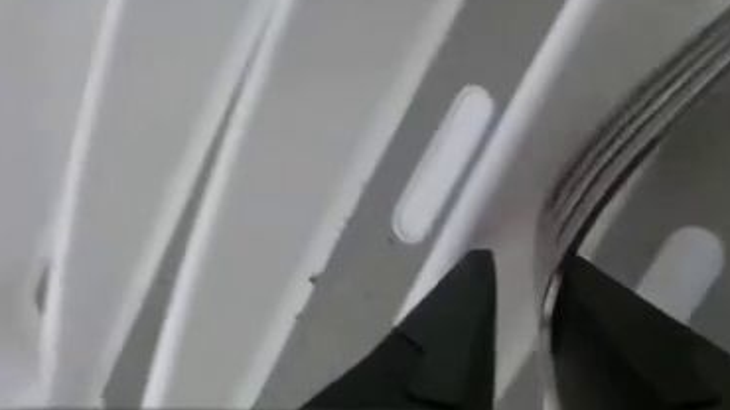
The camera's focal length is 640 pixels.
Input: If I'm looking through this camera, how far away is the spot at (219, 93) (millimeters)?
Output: 199 millimeters
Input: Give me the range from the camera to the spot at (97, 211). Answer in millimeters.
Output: 213 millimeters
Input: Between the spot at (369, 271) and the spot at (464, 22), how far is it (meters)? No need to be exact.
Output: 0.07 meters
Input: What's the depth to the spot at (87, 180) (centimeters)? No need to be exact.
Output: 21 centimeters
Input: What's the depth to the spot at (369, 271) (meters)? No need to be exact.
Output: 0.17 meters
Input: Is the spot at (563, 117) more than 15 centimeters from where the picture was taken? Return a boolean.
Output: false
